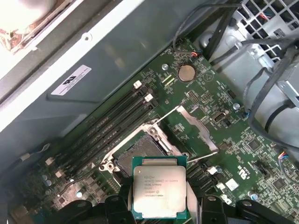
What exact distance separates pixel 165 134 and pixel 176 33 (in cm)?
11.4

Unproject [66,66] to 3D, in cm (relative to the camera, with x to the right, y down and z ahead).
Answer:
(-4.0, -2.3, 8.9)

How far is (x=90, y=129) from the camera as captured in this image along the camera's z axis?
241 mm

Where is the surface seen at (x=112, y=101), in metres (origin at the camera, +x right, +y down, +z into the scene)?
(-0.048, -0.017, 0.240)

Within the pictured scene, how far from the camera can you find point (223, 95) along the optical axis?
231 mm

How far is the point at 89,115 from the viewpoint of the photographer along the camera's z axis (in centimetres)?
24.5

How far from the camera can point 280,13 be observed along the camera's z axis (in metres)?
0.175

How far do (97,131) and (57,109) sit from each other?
3.44 inches

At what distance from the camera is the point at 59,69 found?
0.089 m

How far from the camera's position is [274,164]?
0.756ft

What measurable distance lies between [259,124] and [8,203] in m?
0.314

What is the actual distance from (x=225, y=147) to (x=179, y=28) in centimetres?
15.3

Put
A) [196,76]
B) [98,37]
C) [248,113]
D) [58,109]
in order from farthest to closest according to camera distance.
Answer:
[196,76], [248,113], [58,109], [98,37]

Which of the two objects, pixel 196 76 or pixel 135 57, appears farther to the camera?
pixel 196 76

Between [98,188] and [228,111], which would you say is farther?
[98,188]

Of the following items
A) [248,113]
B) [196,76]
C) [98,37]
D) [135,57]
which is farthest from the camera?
[196,76]

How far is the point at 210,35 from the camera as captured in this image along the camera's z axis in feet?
0.792

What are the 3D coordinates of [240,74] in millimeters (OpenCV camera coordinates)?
(120, -53, 242)

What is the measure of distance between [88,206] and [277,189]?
240 millimetres

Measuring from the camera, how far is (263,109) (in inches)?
9.43

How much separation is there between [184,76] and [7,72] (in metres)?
0.179

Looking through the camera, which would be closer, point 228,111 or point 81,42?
point 81,42

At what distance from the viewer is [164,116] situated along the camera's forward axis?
233mm
